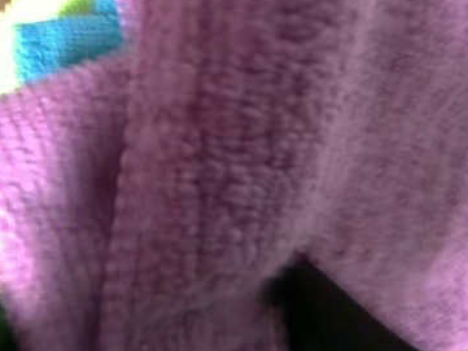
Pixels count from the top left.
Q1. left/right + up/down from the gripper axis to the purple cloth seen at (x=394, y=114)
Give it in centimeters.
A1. The gripper should go 6.1 cm to the right and 2.3 cm up.

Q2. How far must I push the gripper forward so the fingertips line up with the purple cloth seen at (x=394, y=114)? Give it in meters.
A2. About 0.034 m along the axis.

